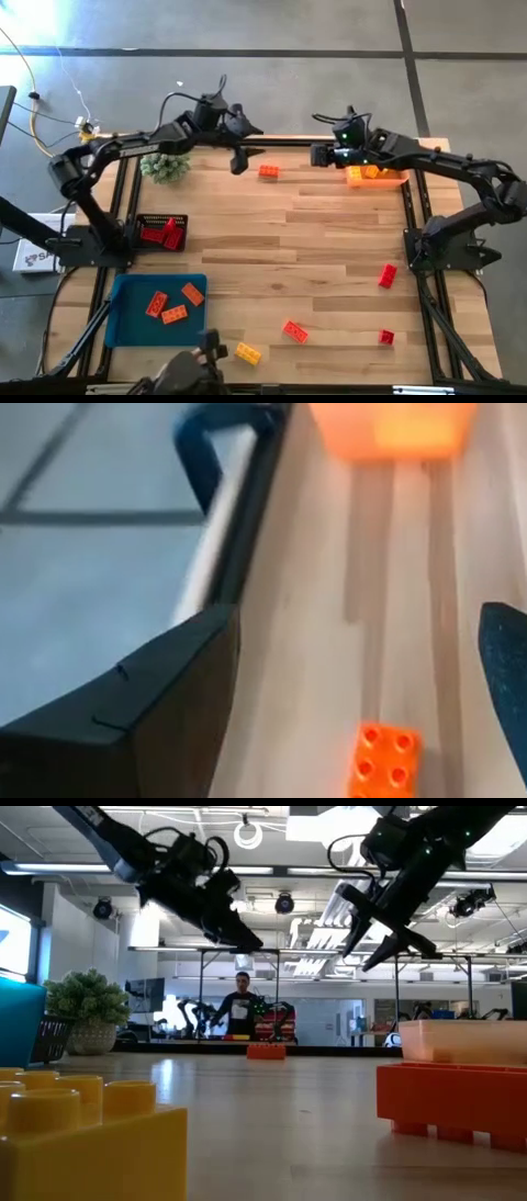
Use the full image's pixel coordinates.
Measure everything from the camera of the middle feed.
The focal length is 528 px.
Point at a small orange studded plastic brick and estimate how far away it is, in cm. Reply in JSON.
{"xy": [381, 771], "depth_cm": 25.2}
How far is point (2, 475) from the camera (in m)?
2.11
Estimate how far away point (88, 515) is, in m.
1.84
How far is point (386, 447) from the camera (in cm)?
41.7
